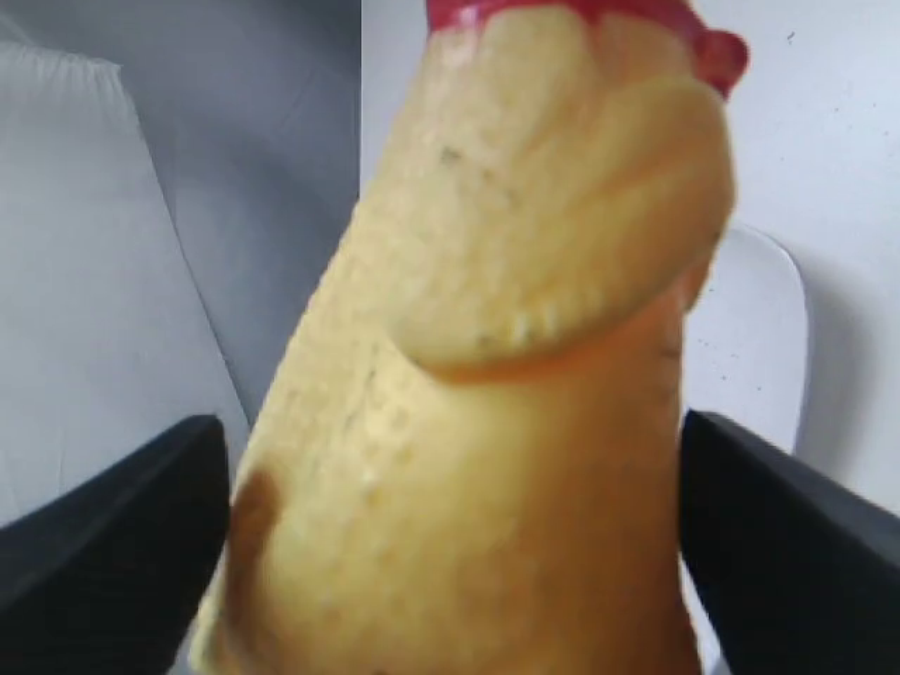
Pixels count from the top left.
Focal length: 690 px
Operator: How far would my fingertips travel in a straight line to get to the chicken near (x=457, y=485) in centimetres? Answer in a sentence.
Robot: It's 3.5 centimeters.
